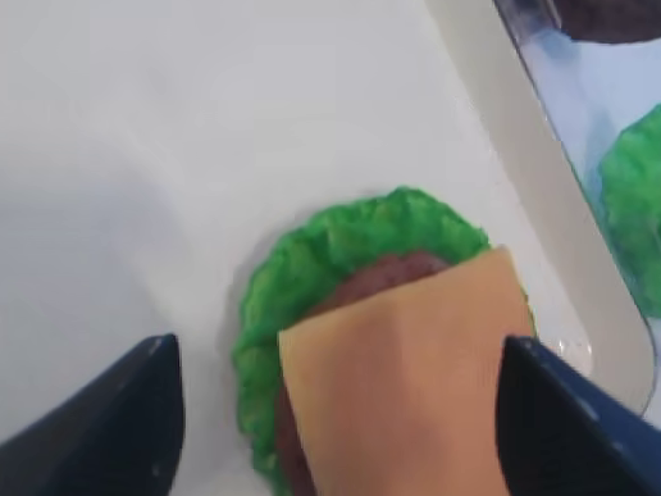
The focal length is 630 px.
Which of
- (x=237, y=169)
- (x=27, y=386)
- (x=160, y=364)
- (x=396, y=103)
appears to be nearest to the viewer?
(x=160, y=364)

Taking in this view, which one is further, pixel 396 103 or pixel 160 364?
pixel 396 103

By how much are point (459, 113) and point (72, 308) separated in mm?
161

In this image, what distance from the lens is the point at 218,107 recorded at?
0.675ft

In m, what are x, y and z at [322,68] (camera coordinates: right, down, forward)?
(-0.003, -0.065, 0.225)

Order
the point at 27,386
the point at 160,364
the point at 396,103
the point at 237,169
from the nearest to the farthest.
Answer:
1. the point at 160,364
2. the point at 27,386
3. the point at 237,169
4. the point at 396,103

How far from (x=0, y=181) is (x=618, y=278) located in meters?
0.232

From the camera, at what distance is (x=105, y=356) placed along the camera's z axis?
18.5 centimetres

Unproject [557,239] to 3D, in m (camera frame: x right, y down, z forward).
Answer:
(0.097, -0.004, 0.267)

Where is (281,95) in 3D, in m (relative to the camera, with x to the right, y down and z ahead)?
(-0.017, -0.053, 0.216)

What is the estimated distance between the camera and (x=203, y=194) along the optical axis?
0.201 m

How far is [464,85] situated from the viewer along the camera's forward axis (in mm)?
254

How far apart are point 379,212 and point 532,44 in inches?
5.55

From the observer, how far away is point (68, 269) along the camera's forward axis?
0.598ft

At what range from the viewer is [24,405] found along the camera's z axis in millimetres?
175

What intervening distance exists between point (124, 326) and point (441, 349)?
94mm

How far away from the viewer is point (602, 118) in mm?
309

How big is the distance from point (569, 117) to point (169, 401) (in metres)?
0.248

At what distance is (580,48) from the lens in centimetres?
30.5

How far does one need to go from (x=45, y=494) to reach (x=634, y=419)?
0.074 m

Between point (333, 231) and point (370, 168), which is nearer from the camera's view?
point (333, 231)

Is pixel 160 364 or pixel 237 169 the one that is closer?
pixel 160 364

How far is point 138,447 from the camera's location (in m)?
0.099
